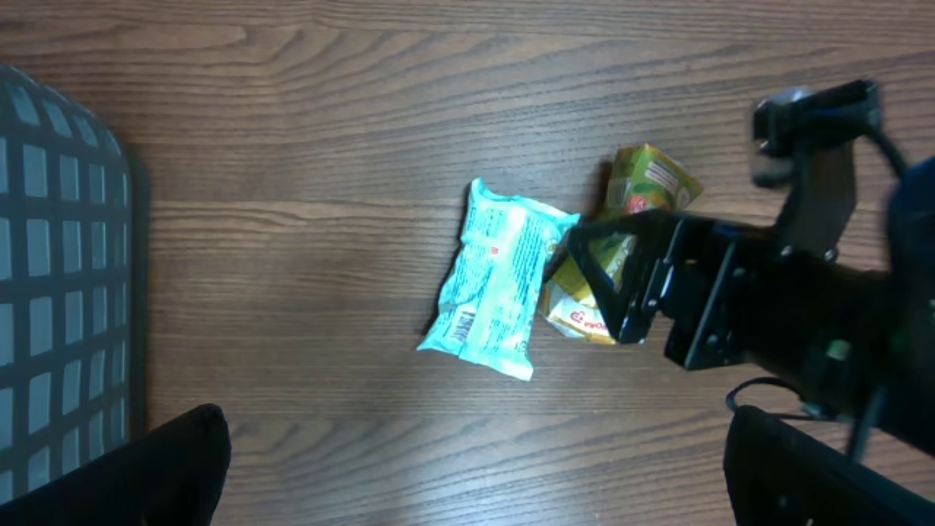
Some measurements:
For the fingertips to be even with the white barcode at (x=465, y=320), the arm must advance 21cm.
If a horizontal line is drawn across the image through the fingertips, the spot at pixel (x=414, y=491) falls below it.
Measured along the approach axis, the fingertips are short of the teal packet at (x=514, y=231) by 23cm.
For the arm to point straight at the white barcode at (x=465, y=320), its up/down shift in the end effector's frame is 11cm down.
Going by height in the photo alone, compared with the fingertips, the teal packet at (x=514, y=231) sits higher.
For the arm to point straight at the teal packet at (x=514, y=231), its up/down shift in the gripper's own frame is 5cm down.
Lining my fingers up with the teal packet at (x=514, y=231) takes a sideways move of 3cm right.
